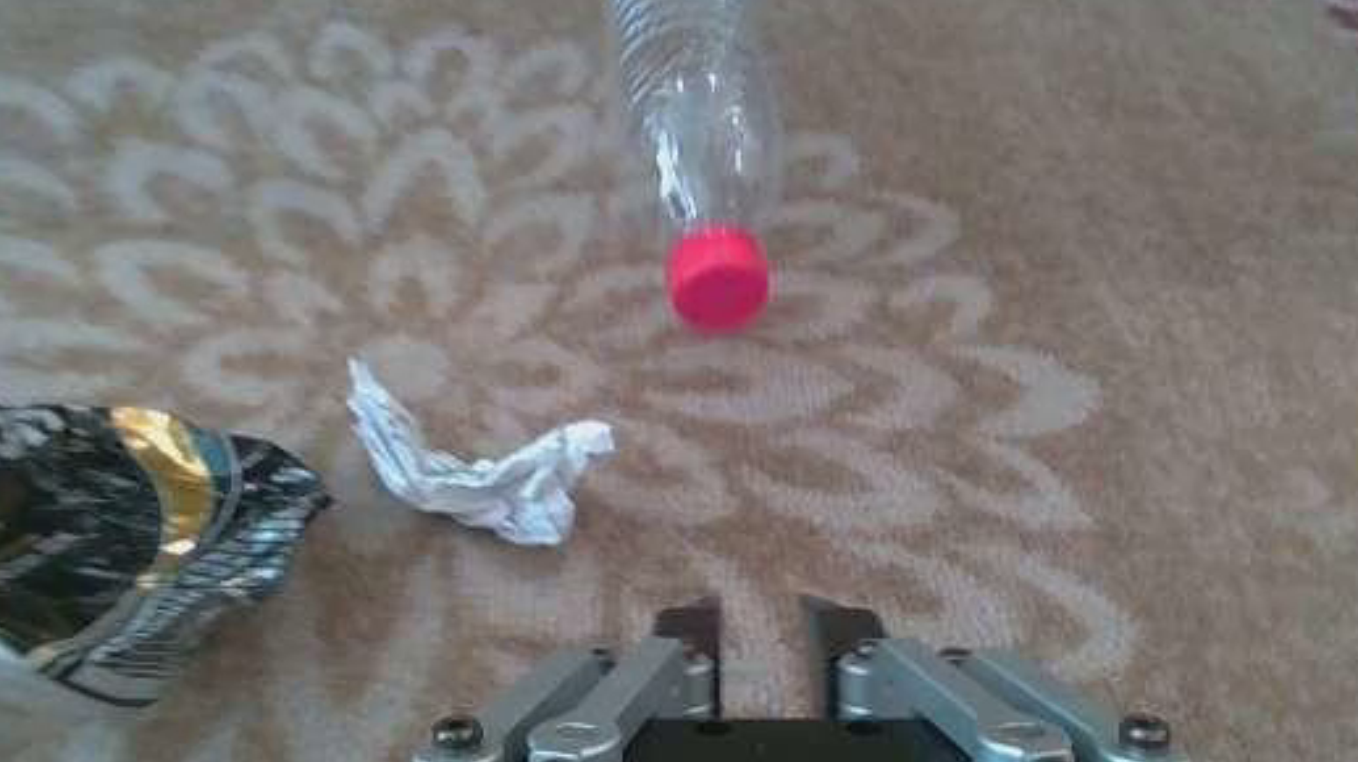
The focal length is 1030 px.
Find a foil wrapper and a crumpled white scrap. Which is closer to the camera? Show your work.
Foil wrapper: at (69, 529), depth ≈ 22.9 cm
Crumpled white scrap: at (476, 474), depth ≈ 27.8 cm
Compare the depths: 22.9 < 27.8
Closer to the camera: foil wrapper
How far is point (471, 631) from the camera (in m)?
0.259
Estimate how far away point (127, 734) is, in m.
0.230
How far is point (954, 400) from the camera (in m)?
0.343
